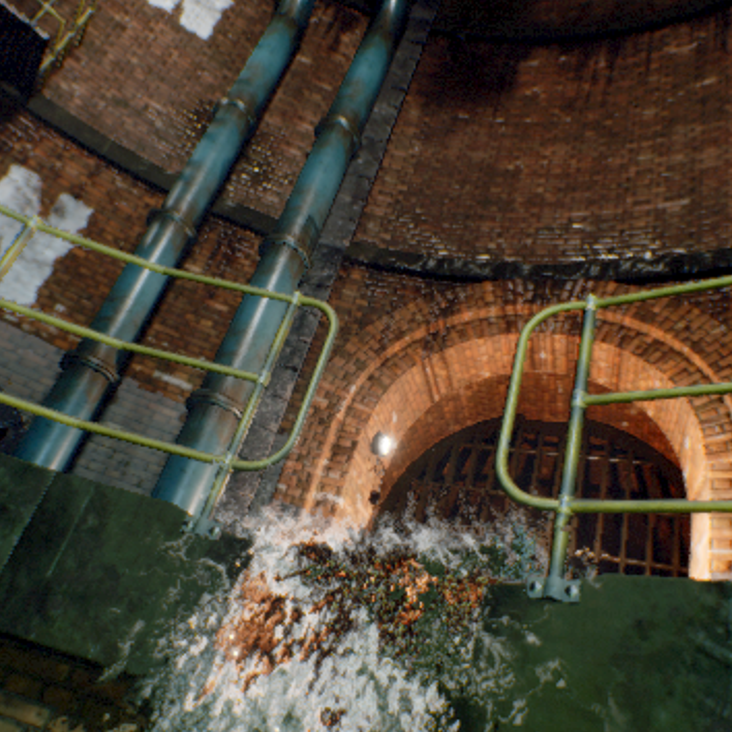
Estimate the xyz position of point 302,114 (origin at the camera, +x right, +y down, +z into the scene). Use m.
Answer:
(-0.91, -3.47, 9.59)

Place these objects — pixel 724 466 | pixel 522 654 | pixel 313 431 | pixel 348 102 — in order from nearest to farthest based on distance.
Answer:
pixel 522 654, pixel 724 466, pixel 313 431, pixel 348 102

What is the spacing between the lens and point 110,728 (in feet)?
8.43

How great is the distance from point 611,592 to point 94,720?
211 cm

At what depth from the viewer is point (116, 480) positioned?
633 cm

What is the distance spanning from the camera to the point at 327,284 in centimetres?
783

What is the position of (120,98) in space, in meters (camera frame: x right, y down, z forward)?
(-3.08, -3.30, 8.48)

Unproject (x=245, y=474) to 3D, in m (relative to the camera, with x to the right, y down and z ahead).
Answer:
(-1.20, 1.09, 6.40)

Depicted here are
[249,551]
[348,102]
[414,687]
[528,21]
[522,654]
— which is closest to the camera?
[522,654]

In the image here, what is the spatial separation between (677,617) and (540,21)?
11.1 m

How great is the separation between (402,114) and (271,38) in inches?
80.9

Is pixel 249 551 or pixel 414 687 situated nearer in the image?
pixel 249 551

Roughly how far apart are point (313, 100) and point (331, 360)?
4499 millimetres

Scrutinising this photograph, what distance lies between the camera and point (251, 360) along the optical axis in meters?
6.69

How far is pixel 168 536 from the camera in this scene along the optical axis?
2.71 metres

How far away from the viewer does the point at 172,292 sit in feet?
24.9

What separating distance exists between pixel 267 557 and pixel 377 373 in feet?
7.89

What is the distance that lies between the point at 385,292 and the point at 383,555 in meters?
4.18

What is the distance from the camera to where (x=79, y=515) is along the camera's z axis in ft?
9.02

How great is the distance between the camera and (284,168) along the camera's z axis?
8.99 metres

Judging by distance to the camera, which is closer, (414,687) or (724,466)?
(414,687)

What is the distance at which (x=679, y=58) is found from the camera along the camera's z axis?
955cm

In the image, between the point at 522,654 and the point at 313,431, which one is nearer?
the point at 522,654
